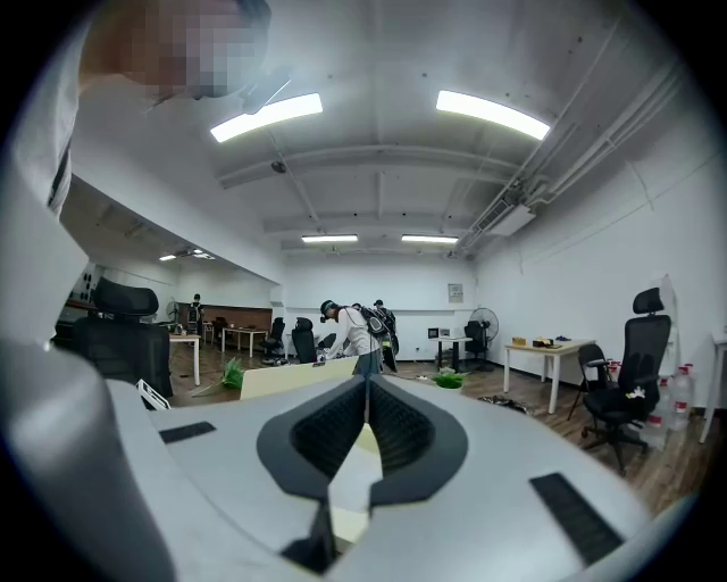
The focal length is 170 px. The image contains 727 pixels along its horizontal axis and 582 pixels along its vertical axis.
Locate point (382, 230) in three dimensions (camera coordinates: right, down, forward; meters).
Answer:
(0.313, -1.360, 3.673)

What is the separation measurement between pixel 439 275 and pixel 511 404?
3514 mm

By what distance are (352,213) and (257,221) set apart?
2.27 meters

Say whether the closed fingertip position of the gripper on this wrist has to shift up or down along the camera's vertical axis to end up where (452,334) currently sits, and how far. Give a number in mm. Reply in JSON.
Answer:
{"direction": "down", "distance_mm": 873}

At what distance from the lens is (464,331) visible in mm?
4177

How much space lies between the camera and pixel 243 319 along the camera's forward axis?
4.62m

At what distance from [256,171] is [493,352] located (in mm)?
6091

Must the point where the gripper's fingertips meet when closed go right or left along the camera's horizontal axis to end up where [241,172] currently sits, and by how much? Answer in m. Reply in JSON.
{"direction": "left", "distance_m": 2.067}

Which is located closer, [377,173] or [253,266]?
[377,173]

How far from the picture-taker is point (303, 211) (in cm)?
343.9

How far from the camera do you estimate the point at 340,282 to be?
463.8 centimetres

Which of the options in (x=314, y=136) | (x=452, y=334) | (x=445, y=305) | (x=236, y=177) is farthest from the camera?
(x=445, y=305)

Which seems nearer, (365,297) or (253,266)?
(253,266)

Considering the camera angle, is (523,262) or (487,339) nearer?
(523,262)

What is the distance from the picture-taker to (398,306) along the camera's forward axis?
14.559 ft

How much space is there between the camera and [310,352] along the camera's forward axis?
1938 mm

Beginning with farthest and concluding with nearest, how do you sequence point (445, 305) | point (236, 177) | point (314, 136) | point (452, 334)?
1. point (445, 305)
2. point (452, 334)
3. point (236, 177)
4. point (314, 136)

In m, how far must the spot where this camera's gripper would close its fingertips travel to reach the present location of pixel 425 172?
2.87

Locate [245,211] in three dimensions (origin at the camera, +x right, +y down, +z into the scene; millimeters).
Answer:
(-2646, -1722, 3060)

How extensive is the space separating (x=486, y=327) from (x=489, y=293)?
0.87m

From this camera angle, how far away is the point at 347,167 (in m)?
2.18

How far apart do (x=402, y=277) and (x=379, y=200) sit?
214.6 cm

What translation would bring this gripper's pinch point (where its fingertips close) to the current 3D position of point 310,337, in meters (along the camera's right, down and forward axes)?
(-0.726, 0.530, 1.982)

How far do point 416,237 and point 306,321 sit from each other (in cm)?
258.2

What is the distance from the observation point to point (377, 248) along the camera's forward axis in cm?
436.8

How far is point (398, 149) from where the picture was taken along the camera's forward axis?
1954 millimetres

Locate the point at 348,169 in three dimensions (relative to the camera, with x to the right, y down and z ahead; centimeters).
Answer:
(-29.7, -180.6, 222.9)
